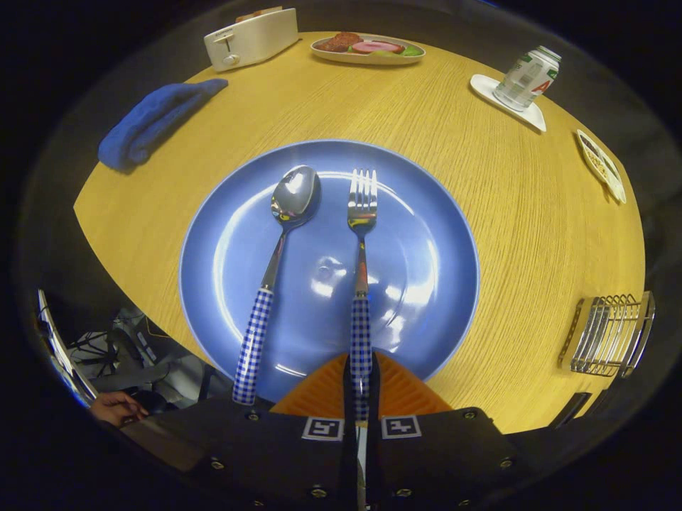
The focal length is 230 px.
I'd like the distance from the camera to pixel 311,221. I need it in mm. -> 166 millimetres
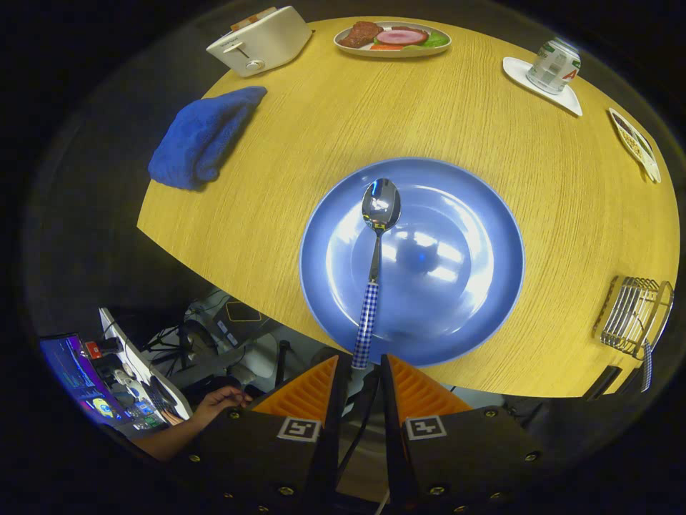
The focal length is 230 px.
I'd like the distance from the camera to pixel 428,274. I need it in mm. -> 204 millimetres
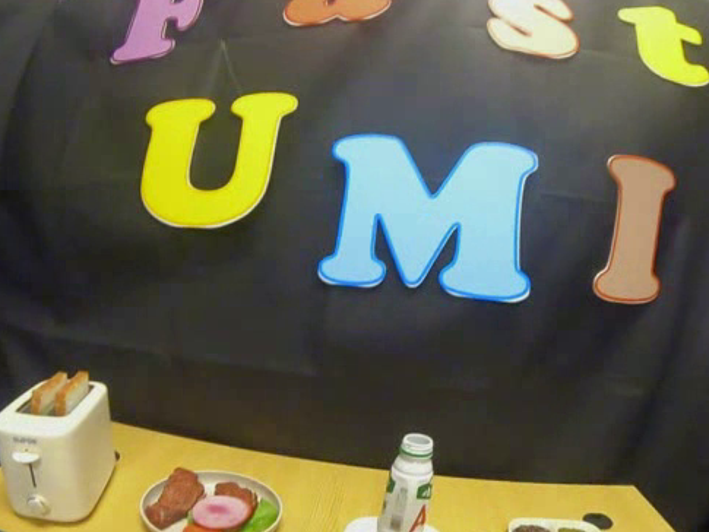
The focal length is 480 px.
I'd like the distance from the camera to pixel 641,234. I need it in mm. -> 766 millimetres
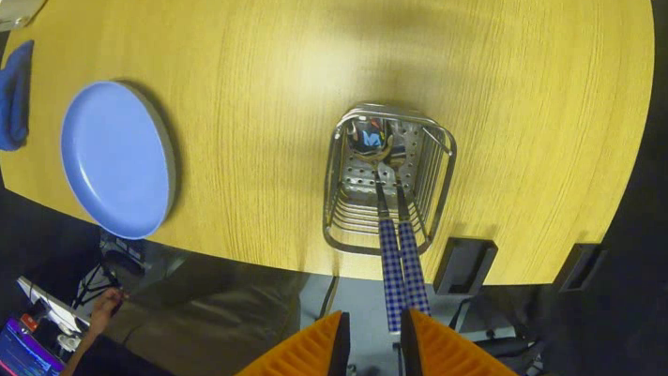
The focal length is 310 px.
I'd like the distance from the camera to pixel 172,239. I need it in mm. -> 355 millimetres
